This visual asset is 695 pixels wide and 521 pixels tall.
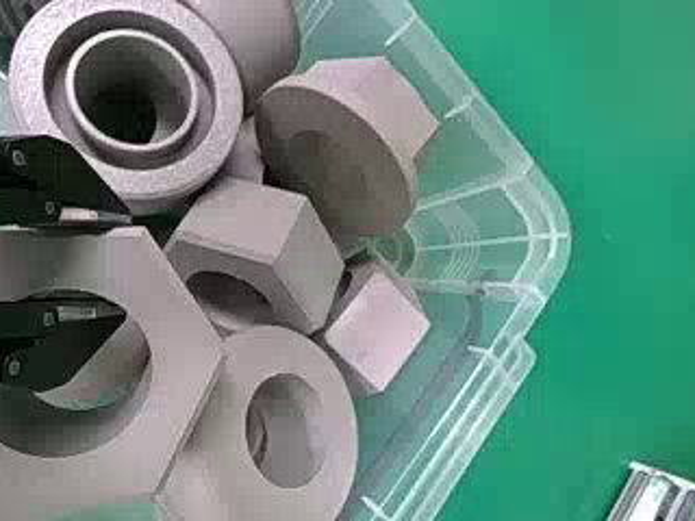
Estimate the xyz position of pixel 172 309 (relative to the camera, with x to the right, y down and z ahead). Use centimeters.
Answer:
(-5.8, 1.6, 15.1)

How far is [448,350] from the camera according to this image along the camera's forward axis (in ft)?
0.855

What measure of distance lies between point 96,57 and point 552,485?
0.479m

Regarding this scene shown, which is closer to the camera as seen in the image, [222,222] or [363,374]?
[222,222]

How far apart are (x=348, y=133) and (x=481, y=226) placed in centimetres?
12.3

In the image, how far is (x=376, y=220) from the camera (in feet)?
0.825

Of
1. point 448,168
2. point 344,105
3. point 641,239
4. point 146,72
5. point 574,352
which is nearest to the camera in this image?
point 344,105

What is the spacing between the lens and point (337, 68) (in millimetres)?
229

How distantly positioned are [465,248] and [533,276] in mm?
69

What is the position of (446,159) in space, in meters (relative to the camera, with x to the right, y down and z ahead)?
(0.057, -0.059, 0.278)

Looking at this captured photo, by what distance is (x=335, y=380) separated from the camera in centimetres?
23.5

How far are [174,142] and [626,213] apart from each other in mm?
455

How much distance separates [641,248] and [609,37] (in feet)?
0.718

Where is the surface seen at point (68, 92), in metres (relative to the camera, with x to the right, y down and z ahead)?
(-0.121, -0.073, 0.194)

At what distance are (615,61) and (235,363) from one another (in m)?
0.505

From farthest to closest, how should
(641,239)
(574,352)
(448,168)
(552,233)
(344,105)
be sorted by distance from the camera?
(641,239)
(574,352)
(448,168)
(552,233)
(344,105)

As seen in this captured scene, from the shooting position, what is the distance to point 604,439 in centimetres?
46.0

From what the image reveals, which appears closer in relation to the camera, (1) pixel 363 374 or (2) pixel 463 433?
(2) pixel 463 433

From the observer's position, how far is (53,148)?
121 millimetres

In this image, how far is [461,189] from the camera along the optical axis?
28.9 centimetres

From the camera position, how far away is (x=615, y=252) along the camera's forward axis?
1.575ft

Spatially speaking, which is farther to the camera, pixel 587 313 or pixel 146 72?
pixel 587 313

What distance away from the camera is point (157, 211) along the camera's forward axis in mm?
237
